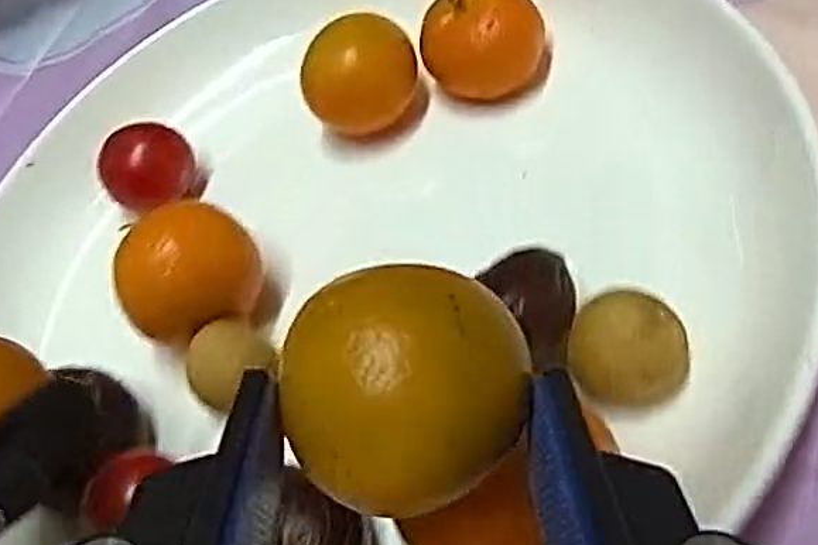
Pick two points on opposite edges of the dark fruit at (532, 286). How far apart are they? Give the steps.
Physical span ≈ 2.2 cm
Opposite edges: (511, 253), (565, 337)
Apparent span = sqrt((565 - 511)^2 + (337 - 253)^2) = 100 px
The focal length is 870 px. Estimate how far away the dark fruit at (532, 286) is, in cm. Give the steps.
Depth = focal length * physical span / apparent span = 870 * 2.2 / 100 = 19.1 cm
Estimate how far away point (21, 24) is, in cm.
45.7
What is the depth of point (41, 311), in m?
0.268
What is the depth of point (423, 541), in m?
0.154
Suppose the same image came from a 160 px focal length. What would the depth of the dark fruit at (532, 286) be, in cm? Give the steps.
Depth = focal length * physical span / apparent span = 160 * 2.2 / 100 = 3.5 cm
